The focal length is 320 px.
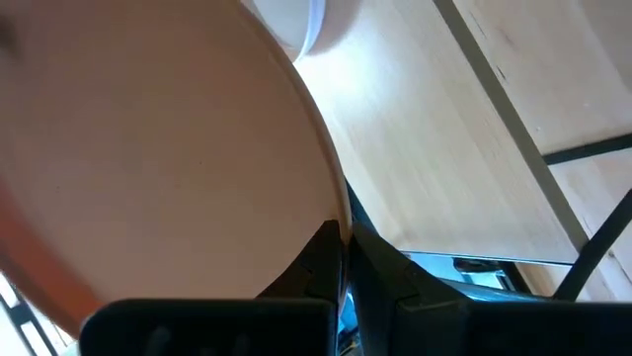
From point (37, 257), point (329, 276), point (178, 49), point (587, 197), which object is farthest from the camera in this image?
point (587, 197)

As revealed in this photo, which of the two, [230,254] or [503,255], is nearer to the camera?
[230,254]

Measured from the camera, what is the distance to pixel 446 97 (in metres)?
0.186

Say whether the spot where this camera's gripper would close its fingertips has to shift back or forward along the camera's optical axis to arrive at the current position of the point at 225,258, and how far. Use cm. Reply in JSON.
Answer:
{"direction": "forward", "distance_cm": 2.5}

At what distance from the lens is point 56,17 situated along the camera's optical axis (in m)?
0.112

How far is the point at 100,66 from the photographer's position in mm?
117

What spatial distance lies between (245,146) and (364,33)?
0.149 meters

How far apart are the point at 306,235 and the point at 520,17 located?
27.8cm

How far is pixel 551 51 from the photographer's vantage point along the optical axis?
0.259m

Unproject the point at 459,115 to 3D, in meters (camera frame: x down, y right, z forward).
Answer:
(-0.038, 0.082, 0.185)

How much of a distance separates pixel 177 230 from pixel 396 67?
0.163m

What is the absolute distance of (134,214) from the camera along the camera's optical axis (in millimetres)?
142

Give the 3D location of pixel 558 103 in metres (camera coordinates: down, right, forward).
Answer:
(-0.067, 0.207, 0.273)

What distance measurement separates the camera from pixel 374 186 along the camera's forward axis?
304 millimetres

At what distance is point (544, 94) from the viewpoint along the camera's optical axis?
27.9 cm

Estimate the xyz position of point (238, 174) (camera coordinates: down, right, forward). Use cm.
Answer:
(-0.2, -2.9, 11.7)

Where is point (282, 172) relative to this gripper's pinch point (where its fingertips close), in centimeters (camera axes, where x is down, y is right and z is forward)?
(-2.2, -2.2, 0.0)

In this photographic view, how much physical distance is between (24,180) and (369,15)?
210 millimetres

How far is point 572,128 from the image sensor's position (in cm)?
27.3

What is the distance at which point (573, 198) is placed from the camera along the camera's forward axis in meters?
0.302

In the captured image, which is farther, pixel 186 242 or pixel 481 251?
pixel 481 251

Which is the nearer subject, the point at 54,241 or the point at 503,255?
the point at 54,241

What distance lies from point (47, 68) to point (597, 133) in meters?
0.362

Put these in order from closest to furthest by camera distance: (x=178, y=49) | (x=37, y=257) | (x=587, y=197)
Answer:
1. (x=178, y=49)
2. (x=37, y=257)
3. (x=587, y=197)

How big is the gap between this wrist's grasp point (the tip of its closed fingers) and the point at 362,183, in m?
0.215

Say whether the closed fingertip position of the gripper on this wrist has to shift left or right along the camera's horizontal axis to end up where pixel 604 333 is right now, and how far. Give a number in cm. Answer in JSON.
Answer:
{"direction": "right", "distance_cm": 2.3}

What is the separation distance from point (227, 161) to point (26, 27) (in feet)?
0.298
